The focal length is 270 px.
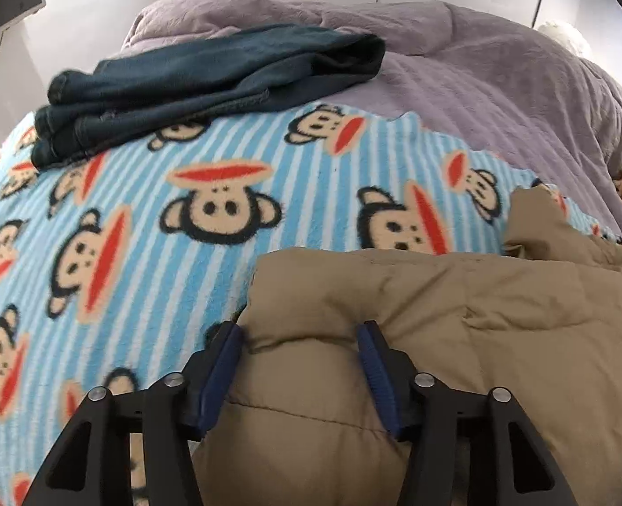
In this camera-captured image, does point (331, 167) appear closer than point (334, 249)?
No

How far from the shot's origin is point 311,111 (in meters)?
0.241

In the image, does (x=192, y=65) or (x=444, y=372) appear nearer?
(x=444, y=372)

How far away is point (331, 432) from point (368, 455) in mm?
15

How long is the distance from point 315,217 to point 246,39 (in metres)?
0.329

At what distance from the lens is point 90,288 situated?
120mm

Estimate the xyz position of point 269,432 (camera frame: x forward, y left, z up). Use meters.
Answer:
(0.072, 0.012, -0.057)

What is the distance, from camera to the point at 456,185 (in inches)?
7.90

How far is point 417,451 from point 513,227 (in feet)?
0.587

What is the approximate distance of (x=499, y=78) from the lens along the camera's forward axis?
41.5 cm

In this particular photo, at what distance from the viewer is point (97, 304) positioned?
0.117 meters

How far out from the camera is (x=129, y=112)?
0.192 metres

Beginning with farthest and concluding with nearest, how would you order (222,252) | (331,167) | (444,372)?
(331,167) > (222,252) > (444,372)

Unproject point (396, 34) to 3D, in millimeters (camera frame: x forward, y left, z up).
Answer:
(408, -185, 455)

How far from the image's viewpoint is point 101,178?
16.6 centimetres

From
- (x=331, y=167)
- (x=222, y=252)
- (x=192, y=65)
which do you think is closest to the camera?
(x=222, y=252)

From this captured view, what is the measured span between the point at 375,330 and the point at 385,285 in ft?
0.063

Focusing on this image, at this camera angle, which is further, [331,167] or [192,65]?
[192,65]

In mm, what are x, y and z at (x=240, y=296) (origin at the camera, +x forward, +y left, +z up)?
(132, 35, -22)

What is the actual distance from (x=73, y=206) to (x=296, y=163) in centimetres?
18.4

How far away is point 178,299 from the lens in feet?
0.412

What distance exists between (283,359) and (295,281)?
0.033 meters

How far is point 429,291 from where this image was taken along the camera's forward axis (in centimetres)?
10.5
